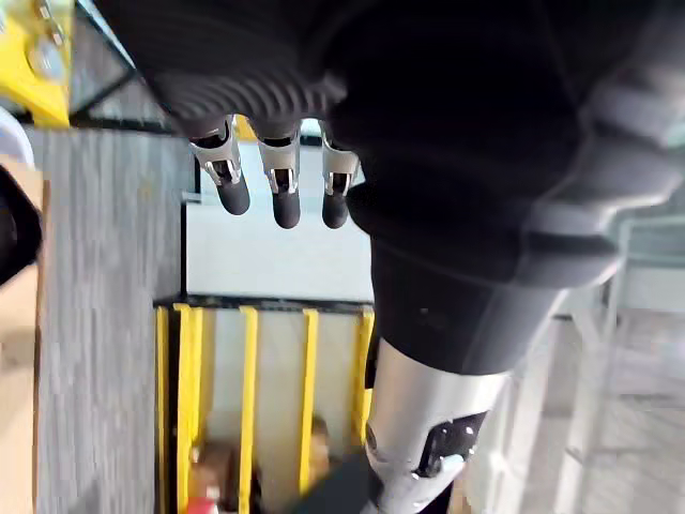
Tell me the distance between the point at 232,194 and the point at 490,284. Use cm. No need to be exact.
That's roughly 13 centimeters.
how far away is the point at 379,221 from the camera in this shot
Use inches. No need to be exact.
It's 3 inches away.
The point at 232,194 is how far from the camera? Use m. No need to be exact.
It's roughly 0.16 meters from the lens.
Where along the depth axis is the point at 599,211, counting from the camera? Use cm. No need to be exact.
Roughly 7 centimeters.
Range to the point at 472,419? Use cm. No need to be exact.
13 centimeters, roughly.
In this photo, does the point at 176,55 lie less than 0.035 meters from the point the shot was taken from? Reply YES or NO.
NO
